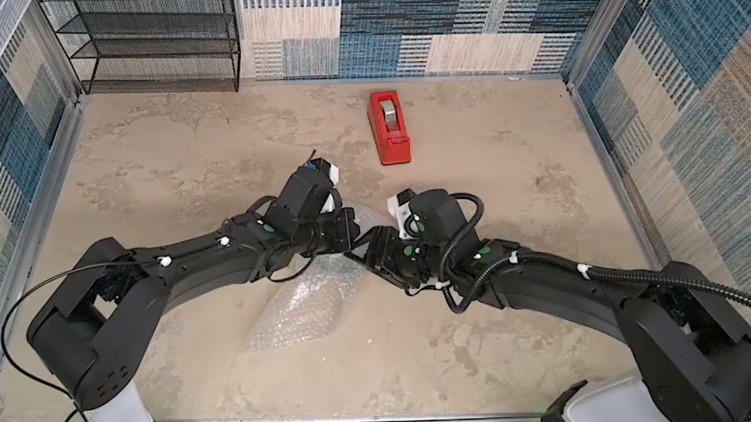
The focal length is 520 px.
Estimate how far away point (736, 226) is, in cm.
80.6
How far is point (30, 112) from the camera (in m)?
1.09
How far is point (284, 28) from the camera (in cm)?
115.6
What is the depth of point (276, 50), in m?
1.20
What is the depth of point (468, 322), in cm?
87.9
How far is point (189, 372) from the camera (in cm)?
83.6
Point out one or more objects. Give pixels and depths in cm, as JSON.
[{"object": "black wire mesh shelf", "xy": [138, 14], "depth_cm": 112.1}, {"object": "red tape dispenser", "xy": [384, 110], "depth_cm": 107.9}]
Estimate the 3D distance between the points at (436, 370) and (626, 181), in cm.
59.1
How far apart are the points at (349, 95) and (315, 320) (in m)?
0.52
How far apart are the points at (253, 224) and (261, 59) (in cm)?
61.6
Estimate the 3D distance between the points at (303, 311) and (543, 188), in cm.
53.7
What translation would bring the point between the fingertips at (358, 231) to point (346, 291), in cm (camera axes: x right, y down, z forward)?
-2.3, 9.0, -4.0
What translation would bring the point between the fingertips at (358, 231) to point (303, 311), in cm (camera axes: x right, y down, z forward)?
-9.3, 13.6, -0.4
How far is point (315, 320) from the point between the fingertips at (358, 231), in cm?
16.6
